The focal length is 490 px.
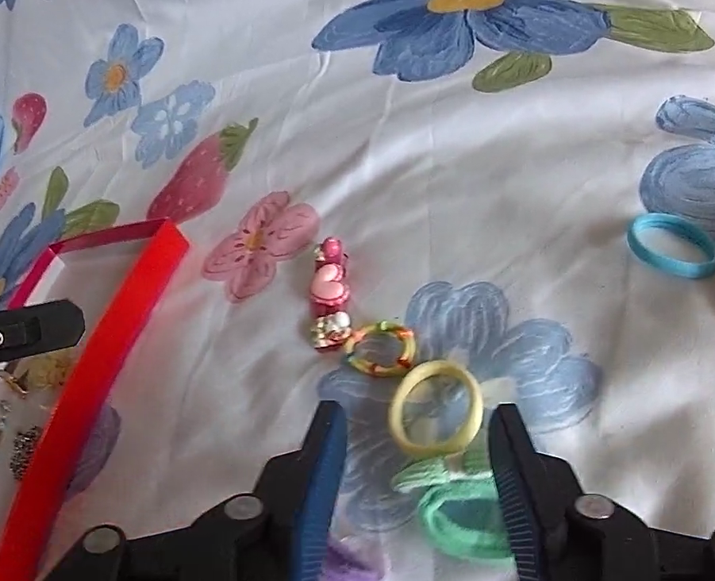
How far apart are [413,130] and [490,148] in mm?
53

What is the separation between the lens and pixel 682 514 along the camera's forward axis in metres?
0.116

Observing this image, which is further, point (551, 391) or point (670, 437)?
point (551, 391)

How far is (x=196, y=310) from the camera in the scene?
27.4 cm

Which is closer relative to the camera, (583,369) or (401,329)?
(583,369)

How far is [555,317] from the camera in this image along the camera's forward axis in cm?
17.7

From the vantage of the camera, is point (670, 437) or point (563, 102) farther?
point (563, 102)

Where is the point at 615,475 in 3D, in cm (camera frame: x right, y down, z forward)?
(8.2, 6.1, 13.4)

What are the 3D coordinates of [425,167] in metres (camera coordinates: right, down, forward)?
(0.036, -0.067, 0.256)

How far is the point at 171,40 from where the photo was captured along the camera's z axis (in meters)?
0.487

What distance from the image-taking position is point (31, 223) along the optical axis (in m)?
0.492

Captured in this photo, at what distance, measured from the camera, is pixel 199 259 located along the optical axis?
0.305m

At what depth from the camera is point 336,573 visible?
142 mm

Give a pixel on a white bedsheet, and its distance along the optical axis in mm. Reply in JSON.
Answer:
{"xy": [483, 158], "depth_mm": 243}

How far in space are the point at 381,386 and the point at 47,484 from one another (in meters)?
0.197

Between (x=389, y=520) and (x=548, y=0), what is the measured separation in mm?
383

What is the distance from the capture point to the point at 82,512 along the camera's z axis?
0.208 meters

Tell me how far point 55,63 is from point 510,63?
0.611m
